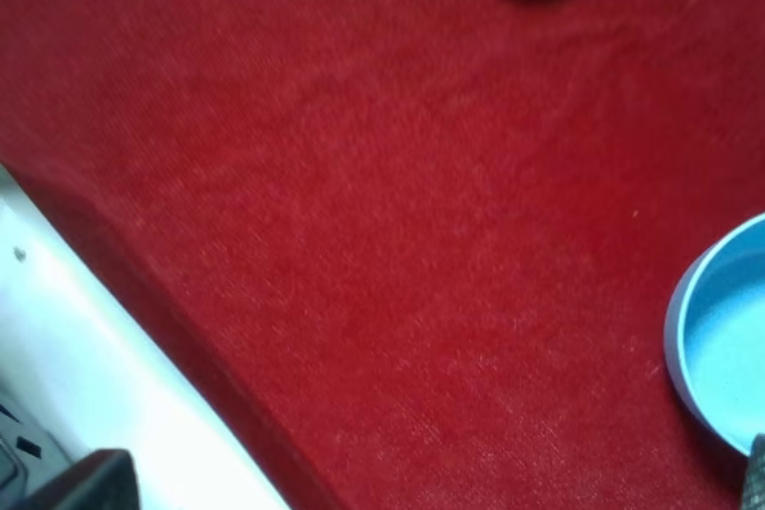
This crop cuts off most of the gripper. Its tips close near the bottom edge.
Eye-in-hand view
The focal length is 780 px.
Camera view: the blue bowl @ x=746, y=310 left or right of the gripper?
Right.
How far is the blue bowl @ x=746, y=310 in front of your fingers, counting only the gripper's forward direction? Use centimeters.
Roughly 24.6 centimetres.
